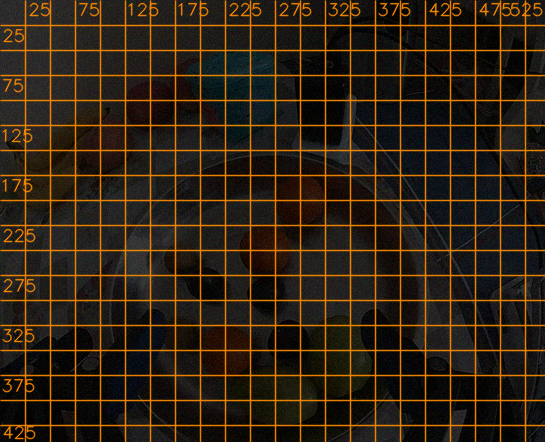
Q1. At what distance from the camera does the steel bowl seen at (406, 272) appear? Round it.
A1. 0.15 meters.

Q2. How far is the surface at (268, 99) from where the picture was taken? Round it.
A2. 0.25 meters.

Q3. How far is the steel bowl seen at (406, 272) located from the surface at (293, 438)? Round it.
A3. 0.13 meters.

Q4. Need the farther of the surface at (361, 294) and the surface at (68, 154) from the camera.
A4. The surface at (68, 154).

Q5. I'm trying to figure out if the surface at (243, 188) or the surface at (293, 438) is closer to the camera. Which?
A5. The surface at (293, 438).

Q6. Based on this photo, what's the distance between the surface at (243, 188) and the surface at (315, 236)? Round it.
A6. 0.08 meters.

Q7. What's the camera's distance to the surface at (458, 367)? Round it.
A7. 0.13 meters.

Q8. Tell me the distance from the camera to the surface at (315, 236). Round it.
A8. 0.20 meters.

